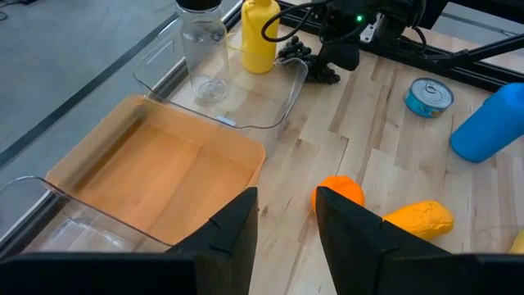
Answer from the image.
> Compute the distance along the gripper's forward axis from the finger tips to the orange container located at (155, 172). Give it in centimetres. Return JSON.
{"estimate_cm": 29.9}
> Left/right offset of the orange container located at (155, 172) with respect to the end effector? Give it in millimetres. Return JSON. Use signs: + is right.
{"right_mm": -189}
